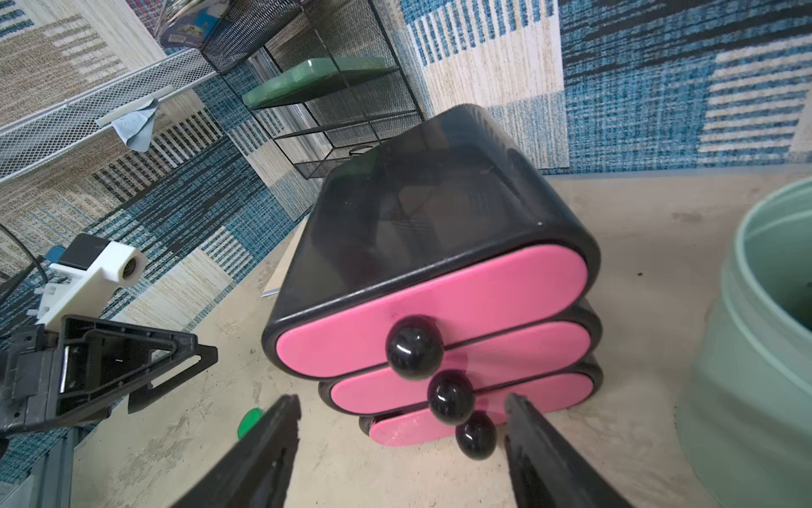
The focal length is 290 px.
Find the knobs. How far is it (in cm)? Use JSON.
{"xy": [477, 435], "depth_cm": 19.4}
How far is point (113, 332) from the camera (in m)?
0.214
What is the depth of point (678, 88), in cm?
32.7
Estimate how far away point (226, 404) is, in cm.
41.2
